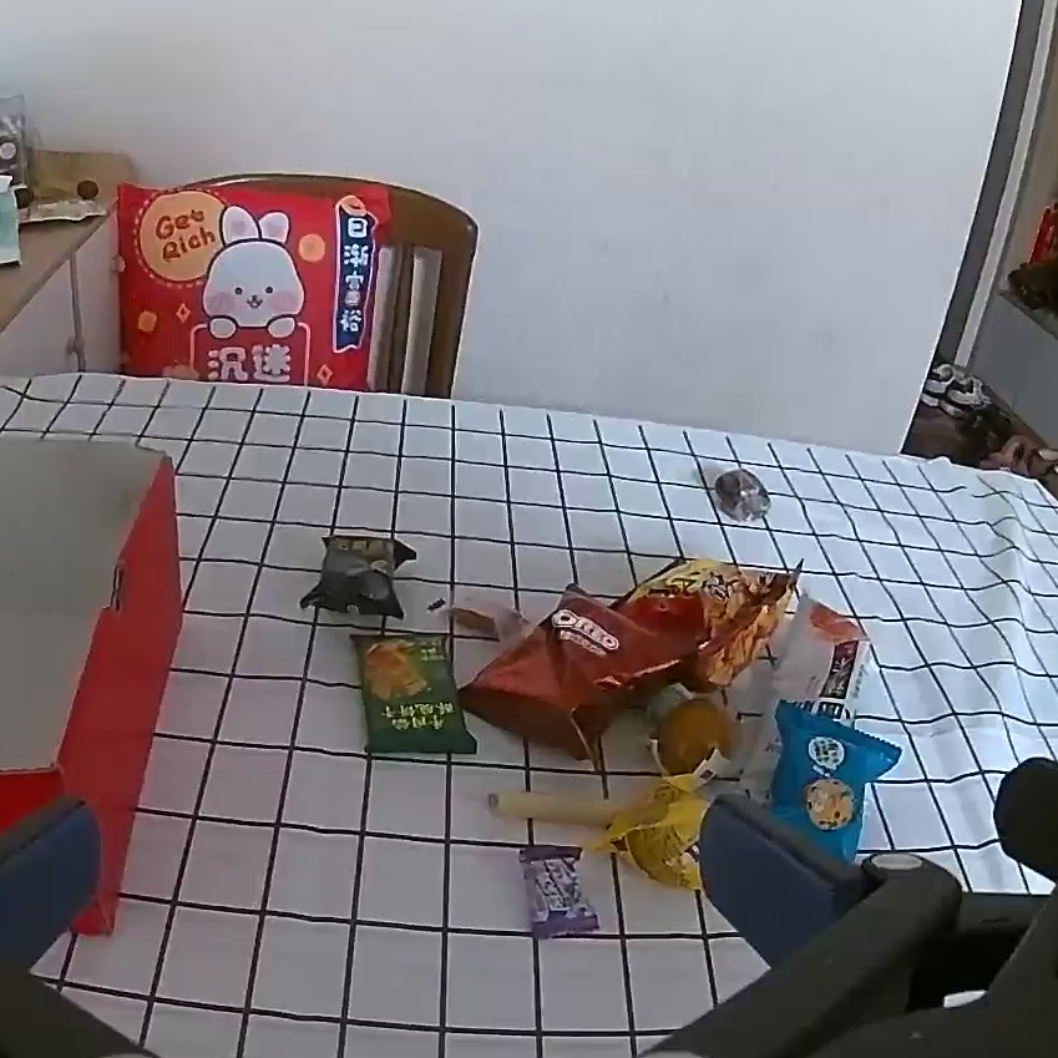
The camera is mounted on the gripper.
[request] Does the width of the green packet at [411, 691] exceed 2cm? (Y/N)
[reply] Y
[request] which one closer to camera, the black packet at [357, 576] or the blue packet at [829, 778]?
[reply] The blue packet
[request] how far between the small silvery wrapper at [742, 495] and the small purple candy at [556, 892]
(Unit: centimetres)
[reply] ~36.1cm
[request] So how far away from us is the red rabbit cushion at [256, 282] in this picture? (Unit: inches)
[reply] ~44.5in
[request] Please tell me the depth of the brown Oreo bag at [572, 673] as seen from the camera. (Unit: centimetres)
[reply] ~43.7cm
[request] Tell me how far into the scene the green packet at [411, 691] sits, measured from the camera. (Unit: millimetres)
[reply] ~466mm
